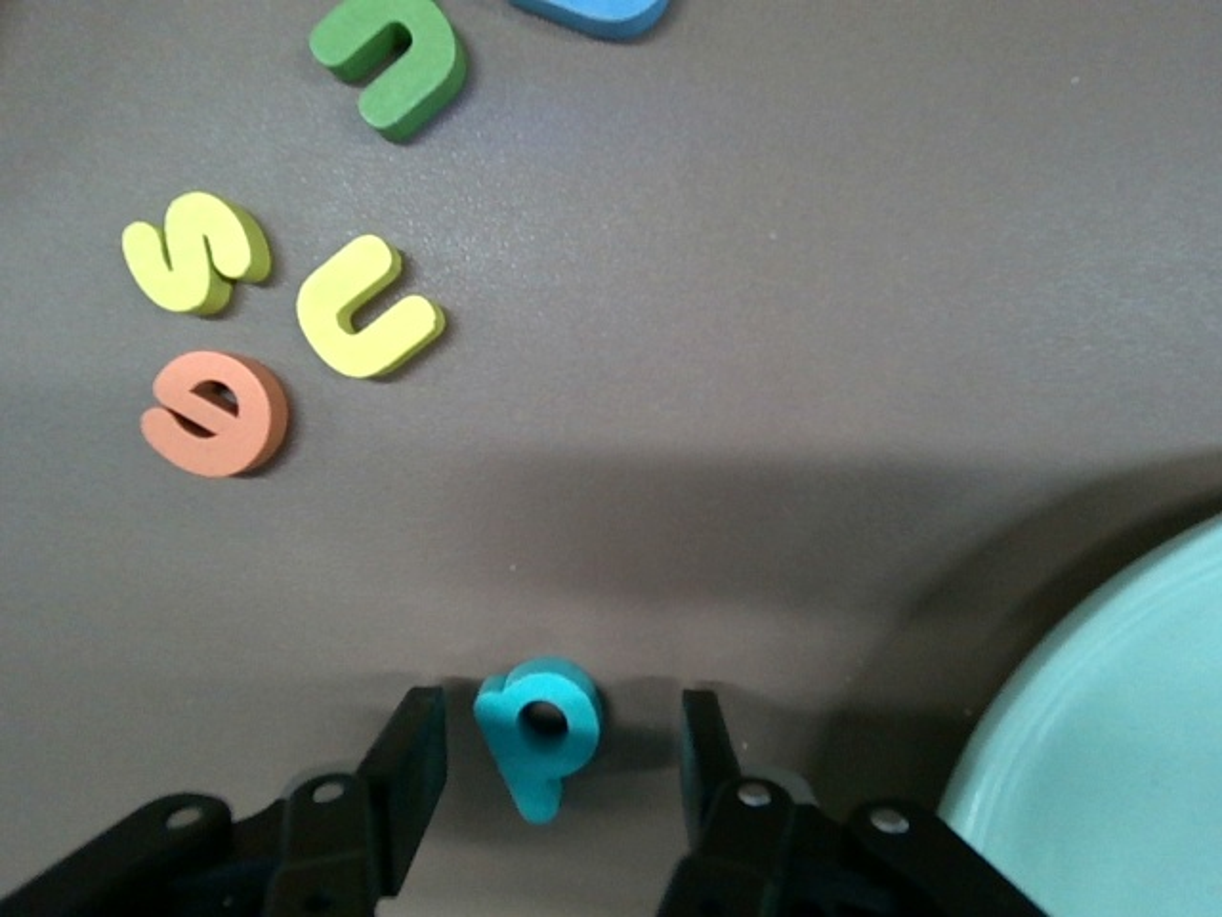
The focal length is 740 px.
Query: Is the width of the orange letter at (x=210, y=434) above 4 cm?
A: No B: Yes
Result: A
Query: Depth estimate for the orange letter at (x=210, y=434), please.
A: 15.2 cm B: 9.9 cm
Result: A
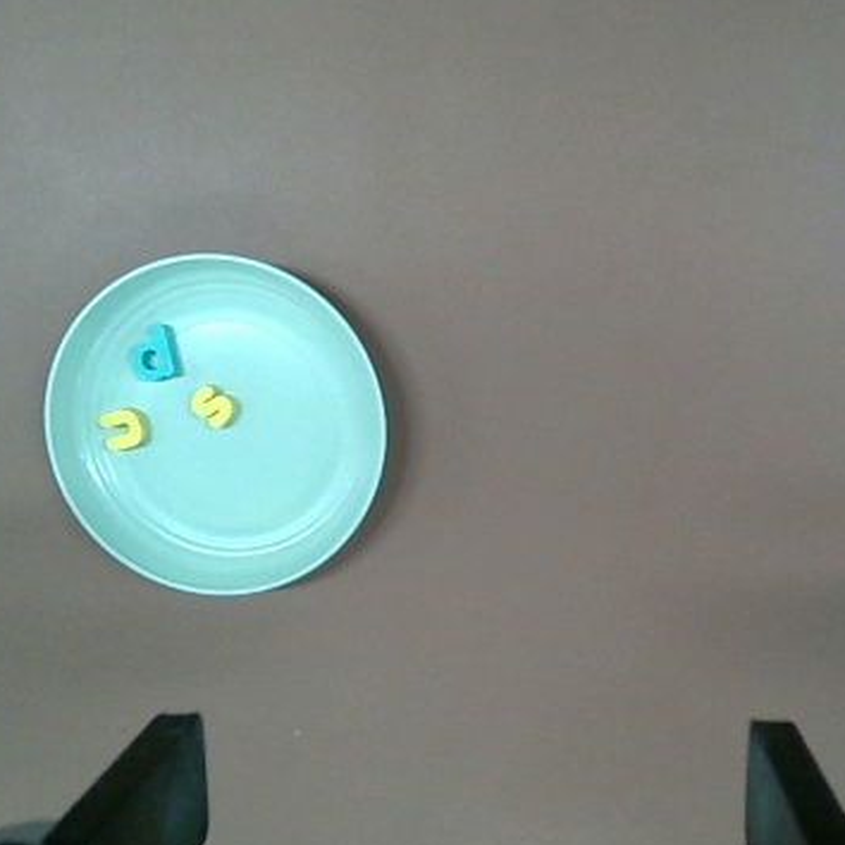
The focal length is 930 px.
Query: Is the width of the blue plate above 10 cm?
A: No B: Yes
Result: B
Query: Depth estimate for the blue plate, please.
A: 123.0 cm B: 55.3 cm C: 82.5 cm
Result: B
